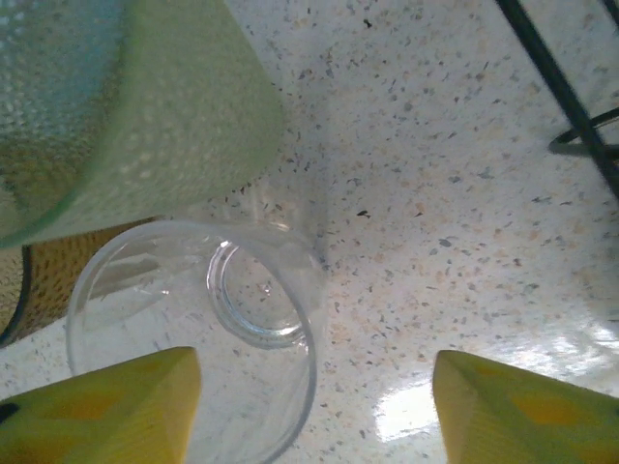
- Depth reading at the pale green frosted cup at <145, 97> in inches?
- 2.3 inches
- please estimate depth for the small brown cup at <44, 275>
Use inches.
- 4.3 inches
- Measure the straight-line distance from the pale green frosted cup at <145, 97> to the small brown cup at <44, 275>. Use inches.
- 3.2 inches
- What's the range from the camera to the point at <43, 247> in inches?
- 4.3 inches
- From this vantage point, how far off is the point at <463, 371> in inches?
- 3.0 inches
